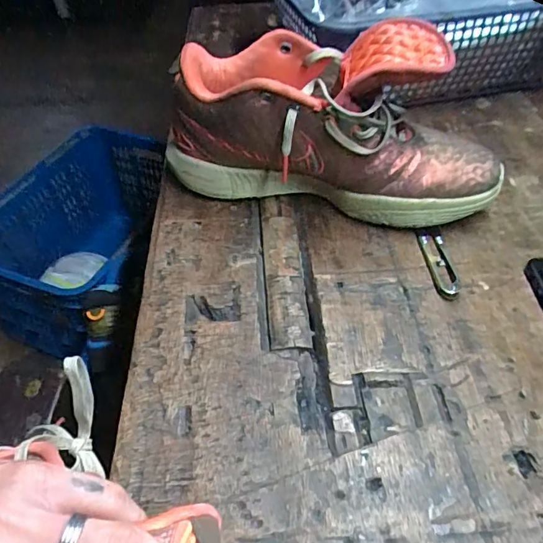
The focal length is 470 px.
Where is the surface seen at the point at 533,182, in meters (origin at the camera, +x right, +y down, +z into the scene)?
(0.270, -0.091, 0.482)

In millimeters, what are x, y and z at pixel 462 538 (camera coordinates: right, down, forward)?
(106, 148, 260)

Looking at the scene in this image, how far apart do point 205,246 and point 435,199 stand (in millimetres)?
204

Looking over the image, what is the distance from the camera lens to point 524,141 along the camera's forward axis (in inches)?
21.20

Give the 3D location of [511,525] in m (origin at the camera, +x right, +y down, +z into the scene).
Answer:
(0.136, 0.144, 0.265)

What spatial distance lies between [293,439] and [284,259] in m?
0.16

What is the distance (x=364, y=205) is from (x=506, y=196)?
0.520ft

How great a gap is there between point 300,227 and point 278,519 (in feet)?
0.81

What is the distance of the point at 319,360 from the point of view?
340 millimetres

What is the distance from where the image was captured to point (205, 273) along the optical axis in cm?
39.6

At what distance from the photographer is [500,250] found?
42.2 centimetres

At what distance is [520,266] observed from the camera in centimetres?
40.9

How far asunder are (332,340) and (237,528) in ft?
0.46

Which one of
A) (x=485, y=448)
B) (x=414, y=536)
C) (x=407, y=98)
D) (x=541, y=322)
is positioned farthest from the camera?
(x=407, y=98)

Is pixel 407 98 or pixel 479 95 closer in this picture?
pixel 407 98

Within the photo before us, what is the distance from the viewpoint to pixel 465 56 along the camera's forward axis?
0.54 metres

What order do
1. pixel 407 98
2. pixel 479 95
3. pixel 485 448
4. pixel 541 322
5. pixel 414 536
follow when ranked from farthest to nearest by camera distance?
pixel 479 95 → pixel 407 98 → pixel 541 322 → pixel 485 448 → pixel 414 536

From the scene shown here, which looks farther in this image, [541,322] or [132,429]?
[541,322]

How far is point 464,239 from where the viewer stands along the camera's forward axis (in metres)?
0.43

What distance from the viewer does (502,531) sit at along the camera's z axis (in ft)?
0.86

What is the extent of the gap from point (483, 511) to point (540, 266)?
0.710 feet

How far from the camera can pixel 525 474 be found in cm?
28.4

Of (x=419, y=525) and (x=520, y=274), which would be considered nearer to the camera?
(x=419, y=525)
